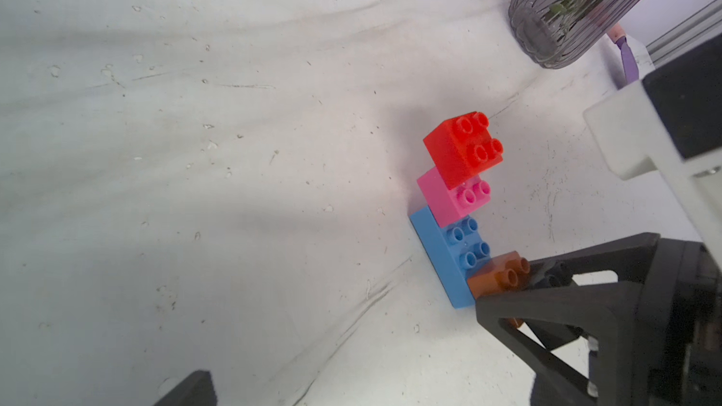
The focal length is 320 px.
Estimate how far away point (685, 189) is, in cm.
11.0
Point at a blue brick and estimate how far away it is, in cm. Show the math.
Location: (457, 249)
Endpoints: (432, 264), (481, 240)
Size in pixels = sqrt((481 - 432)**2 + (264 - 240)**2) = 55 px
Real size ~ 3.5 cm
Depth = focal length * real size / size in pixels = 320 * 3.5 / 55 = 20.4 cm
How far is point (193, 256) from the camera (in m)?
0.148
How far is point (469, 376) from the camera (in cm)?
19.8
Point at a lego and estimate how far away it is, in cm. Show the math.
Location: (463, 149)
Endpoints: (434, 162), (489, 132)
Size in pixels = sqrt((489 - 434)**2 + (162 - 132)**2) = 63 px
Real size ~ 3.6 cm
Depth = focal length * real size / size in pixels = 320 * 3.6 / 63 = 18.3 cm
